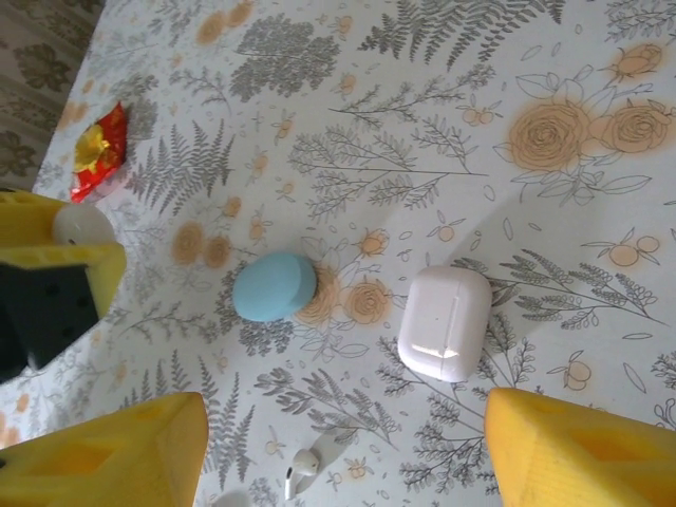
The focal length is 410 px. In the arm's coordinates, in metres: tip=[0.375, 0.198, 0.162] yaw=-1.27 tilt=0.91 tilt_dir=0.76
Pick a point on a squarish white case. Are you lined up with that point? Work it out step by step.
Squarish white case: pixel (446, 322)
Where the gripper would land, going straight down: (485, 401)
Offset right in the image ≈ -0.010 m
Offset up in the image ≈ 0.039 m
Image right, in the arm's axes = (cos(yaw), sin(yaw)) = (cos(-1.27), sin(-1.27)) = (0.296, -0.955)
Image up, in the arm's axes = (-sin(yaw), cos(yaw)) = (0.955, 0.296)
Move = offset right × image right + offset up × image up = -0.010 × (0.296, -0.955) + 0.039 × (0.955, 0.296) = (0.034, 0.021) m
Goal = tip + move = (0.375, 0.198) + (0.034, 0.021) = (0.409, 0.219) m
Length of the move = √(0.034² + 0.021²) = 0.040 m
Lined up (within 0.02 m)? 0.040 ≥ 0.02, so no
